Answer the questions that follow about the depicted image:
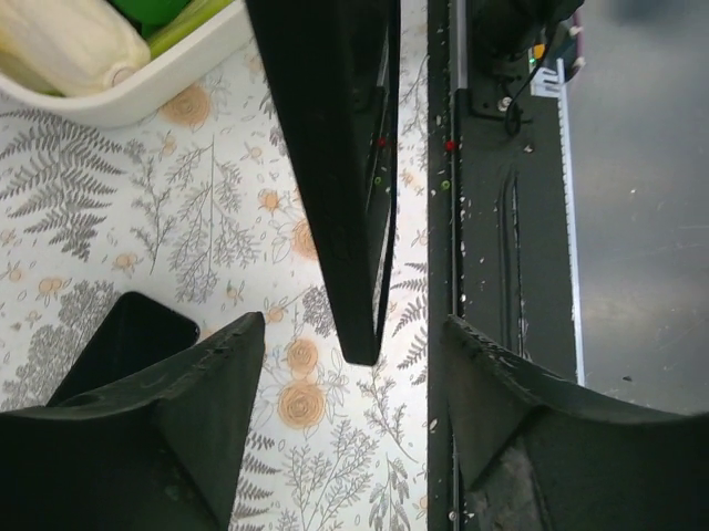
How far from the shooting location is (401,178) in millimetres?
425

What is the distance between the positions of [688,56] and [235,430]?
26.96 inches

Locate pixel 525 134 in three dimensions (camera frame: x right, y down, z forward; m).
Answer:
(0.181, -0.145, 0.459)

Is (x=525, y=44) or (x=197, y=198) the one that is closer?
(x=197, y=198)

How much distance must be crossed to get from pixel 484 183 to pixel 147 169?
1.054 ft

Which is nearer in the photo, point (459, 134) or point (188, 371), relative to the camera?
point (188, 371)

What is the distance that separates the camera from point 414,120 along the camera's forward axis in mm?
441

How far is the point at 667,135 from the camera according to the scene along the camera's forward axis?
50.2 cm

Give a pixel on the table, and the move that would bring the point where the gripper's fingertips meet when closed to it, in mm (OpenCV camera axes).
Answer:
[132, 245], offset (-188, -40, 214)

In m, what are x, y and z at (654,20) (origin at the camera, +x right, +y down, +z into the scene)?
(0.372, -0.311, 0.533)

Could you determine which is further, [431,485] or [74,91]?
[431,485]

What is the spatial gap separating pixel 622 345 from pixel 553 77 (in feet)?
0.995

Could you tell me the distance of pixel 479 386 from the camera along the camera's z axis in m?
0.106

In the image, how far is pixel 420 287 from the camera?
0.409 m

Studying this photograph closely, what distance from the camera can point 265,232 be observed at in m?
0.388

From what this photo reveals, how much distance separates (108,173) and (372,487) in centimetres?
35.4

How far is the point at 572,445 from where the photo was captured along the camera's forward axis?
0.061 metres

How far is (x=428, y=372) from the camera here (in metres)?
0.396
